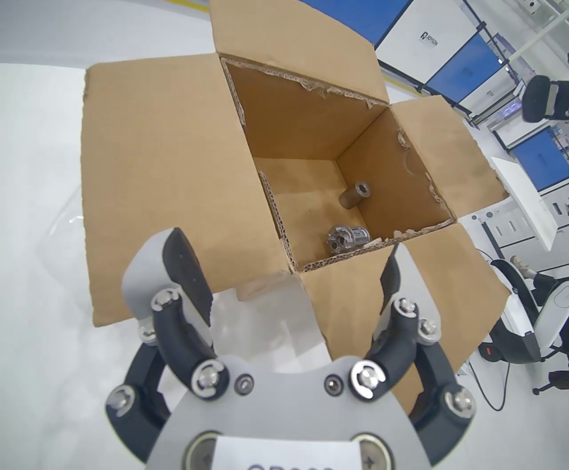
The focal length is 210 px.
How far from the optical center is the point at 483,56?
2.75 metres

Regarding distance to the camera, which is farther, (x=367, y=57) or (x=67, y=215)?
(x=367, y=57)

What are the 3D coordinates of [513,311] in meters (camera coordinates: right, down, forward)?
(1.458, 0.496, 1.262)

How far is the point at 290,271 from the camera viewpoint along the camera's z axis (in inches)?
5.99

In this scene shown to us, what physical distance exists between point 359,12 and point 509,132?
15.332 feet

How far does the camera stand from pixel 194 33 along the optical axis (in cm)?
133.8

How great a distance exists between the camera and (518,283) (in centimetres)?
145.8

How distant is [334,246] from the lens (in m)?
0.36

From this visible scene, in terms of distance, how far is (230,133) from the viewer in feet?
0.56

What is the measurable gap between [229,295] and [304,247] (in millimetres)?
144

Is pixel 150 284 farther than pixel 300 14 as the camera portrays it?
No

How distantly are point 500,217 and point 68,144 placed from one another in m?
3.37

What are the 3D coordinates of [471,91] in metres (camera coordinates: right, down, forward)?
(3.240, -2.579, 3.482)

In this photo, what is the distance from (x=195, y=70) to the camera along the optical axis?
0.597 ft

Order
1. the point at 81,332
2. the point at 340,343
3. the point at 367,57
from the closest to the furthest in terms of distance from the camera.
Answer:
the point at 340,343, the point at 81,332, the point at 367,57

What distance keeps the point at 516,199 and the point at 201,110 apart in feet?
4.97

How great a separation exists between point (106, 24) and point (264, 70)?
162.6 centimetres

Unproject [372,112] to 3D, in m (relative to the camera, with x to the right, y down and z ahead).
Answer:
(0.145, -0.216, 0.366)

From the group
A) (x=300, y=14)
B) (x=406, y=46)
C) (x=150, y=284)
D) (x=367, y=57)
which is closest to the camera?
(x=150, y=284)

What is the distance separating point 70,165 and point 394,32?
131.15 inches

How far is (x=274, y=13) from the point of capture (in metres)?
0.25

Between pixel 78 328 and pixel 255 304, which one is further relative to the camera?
pixel 255 304

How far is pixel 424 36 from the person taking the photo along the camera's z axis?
2.35 metres
